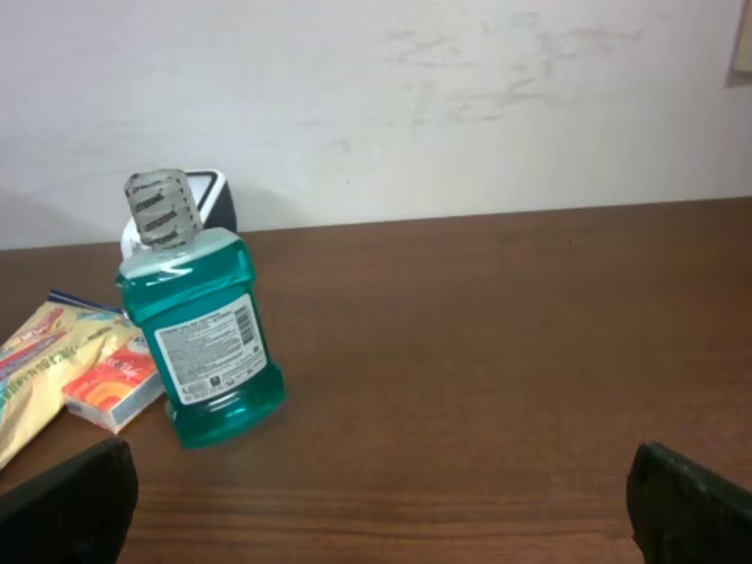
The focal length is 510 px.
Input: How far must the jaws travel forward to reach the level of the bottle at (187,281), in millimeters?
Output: 182 mm
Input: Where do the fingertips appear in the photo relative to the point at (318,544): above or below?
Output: above
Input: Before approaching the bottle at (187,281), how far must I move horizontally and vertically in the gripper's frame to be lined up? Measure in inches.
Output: 4.2 in left, 1.8 in down
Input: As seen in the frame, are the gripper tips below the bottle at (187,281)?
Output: yes
